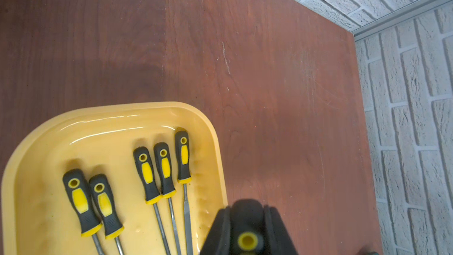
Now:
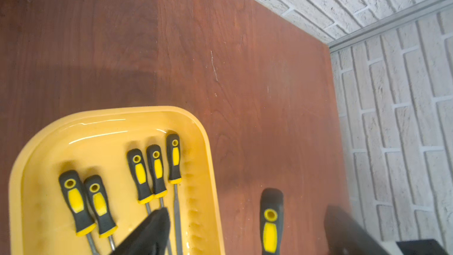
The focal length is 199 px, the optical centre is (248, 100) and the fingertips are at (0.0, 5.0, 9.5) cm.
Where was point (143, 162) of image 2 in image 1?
[150, 160]
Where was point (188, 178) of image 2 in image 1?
[198, 177]
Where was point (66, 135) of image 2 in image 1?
[69, 133]
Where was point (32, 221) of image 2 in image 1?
[35, 222]
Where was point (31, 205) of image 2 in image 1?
[34, 205]
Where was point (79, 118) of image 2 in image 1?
[79, 114]
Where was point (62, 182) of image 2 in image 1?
[66, 182]
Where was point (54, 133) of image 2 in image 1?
[50, 132]
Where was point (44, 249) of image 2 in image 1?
[49, 249]
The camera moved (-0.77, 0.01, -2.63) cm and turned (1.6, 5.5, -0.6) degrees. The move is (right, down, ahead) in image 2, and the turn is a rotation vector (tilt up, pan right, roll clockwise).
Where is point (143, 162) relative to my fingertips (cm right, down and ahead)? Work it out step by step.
In image 1: (150, 160)
Lens distortion: small
Corrected for the turn = (150, 160) rotated by (-1.6, -5.5, 0.6) degrees = (123, 168)
Parallax in x = 123 - 143 = -20 px
Pixels from centre = 123 - 248 = -125 px
Depth = (focal length * move right - pixels from centre * move ahead) / parallax = (199 * (-0.77) - (-125) * (-2.63)) / (-20) = (-153.23 - 328.75) / (-20) = -481.98 / (-20) = 24.1 cm
Right of the camera ≈ -12.8 cm
Down from the camera ≈ 7.0 cm
Offset = (right, down, depth) - fingertips = (-12.8, 7.0, 24.1) - (0.0, 5.0, 9.5) = (-12.8, 2.0, 14.6) cm
Is that point where the fingertips would close? no
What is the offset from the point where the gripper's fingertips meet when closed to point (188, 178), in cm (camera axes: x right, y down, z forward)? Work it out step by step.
In image 1: (198, 177)
Lens distortion: small
Corrected for the turn = (198, 177) rotated by (-1.6, -5.5, 0.6) degrees = (176, 185)
Parallax in x = 176 - 188 = -12 px
Pixels from centre = 176 - 248 = -72 px
Depth = (focal length * move right - pixels from centre * move ahead) / parallax = (199 * (-0.77) - (-72) * (-2.63)) / (-12) = (-153.23 - 189.36) / (-12) = -342.59 / (-12) = 28.5 cm
Right of the camera ≈ -8.7 cm
Down from the camera ≈ 10.4 cm
Offset = (right, down, depth) - fingertips = (-8.7, 10.4, 28.5) - (0.0, 5.0, 9.5) = (-8.7, 5.4, 19.0) cm
Is that point where the fingertips would close? no
